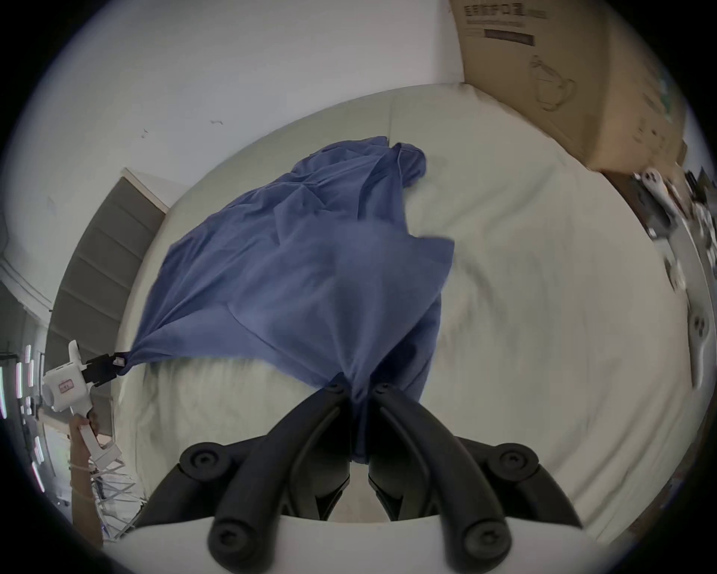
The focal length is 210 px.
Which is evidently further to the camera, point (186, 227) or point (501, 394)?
point (186, 227)

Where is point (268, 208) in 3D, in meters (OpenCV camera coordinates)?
(-0.129, -0.114, 0.275)

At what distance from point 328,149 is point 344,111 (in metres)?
0.324

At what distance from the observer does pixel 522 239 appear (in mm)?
171

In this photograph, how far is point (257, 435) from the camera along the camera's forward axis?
0.166 m

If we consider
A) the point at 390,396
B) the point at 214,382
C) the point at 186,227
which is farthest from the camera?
the point at 186,227

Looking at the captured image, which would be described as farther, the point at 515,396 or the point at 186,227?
the point at 186,227

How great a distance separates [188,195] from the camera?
65.0 cm

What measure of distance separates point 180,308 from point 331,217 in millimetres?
269

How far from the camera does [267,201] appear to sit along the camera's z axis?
0.272 m

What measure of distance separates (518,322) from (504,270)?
50 mm

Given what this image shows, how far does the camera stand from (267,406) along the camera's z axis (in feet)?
0.582

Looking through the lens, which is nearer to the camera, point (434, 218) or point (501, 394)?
point (501, 394)

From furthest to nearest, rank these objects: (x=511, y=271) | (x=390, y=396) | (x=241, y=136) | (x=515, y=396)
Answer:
(x=241, y=136)
(x=511, y=271)
(x=515, y=396)
(x=390, y=396)

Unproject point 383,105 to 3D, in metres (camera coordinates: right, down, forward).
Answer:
(0.065, -0.473, 0.418)

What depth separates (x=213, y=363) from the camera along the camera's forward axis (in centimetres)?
22.2

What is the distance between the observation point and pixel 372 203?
224 millimetres

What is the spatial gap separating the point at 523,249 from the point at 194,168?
1.161 metres

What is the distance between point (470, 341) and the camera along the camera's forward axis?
0.153 metres

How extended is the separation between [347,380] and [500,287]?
0.152 m

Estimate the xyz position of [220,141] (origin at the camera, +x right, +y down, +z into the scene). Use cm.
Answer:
(-55.9, -59.6, 60.8)

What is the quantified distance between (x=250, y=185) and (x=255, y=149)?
276 mm

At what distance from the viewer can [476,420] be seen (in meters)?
0.124
